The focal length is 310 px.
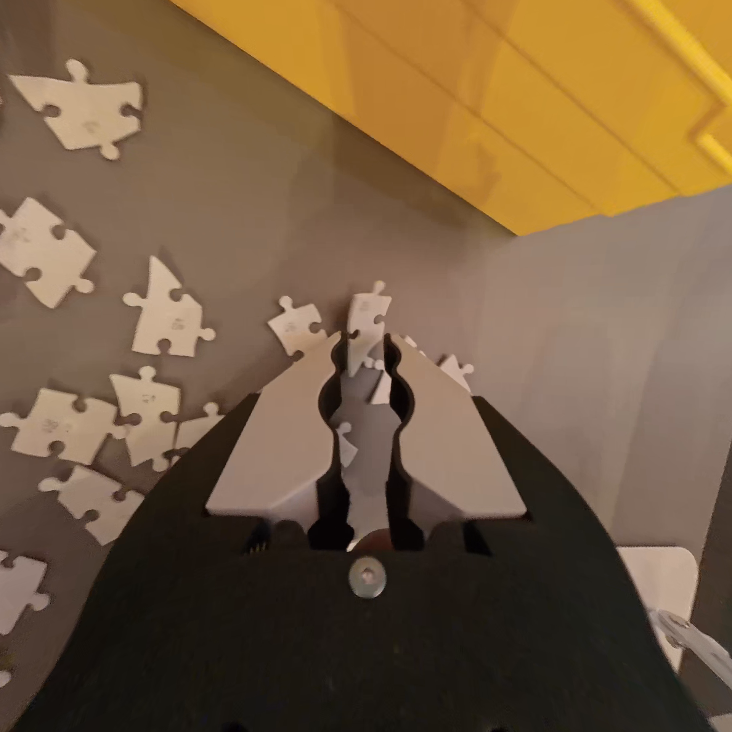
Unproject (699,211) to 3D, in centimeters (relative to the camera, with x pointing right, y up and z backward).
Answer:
(23.6, 11.0, -21.8)

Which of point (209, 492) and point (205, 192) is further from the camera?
point (205, 192)

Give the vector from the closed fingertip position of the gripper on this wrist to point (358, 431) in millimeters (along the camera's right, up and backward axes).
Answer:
(-4, -50, -12)

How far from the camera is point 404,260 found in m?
0.163

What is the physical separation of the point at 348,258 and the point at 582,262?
15.2 cm

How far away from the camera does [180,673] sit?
4.0 cm

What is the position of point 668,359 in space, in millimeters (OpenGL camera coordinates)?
(219, 5, -222)

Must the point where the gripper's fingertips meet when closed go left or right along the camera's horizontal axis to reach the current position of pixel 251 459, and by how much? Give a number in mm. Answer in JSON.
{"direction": "left", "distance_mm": 28}

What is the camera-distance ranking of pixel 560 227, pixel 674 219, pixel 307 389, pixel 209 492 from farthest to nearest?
pixel 674 219 > pixel 560 227 > pixel 307 389 > pixel 209 492

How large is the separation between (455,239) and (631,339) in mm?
149

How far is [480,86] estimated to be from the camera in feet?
0.330

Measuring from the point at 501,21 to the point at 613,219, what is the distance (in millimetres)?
171

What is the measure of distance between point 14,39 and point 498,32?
172mm

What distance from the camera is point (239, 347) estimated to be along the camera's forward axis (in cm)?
14.5

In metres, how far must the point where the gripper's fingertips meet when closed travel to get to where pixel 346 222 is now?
0.057

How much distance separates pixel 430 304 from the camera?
169mm

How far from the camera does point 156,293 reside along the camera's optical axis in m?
0.132

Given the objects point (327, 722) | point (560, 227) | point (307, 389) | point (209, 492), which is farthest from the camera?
point (560, 227)

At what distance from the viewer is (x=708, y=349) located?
23.3 centimetres

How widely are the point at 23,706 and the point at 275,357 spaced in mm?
184

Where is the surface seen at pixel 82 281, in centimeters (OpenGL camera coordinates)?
(-11.5, 3.4, -12.4)

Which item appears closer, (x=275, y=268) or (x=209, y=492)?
(x=209, y=492)

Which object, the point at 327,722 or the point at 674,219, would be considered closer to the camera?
the point at 327,722

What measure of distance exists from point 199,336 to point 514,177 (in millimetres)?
156

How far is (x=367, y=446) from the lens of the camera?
0.167 meters

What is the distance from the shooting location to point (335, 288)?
6.09 inches

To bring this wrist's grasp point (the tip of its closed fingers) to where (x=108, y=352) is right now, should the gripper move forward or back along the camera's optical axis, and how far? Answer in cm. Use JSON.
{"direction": "back", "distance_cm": 2.2}
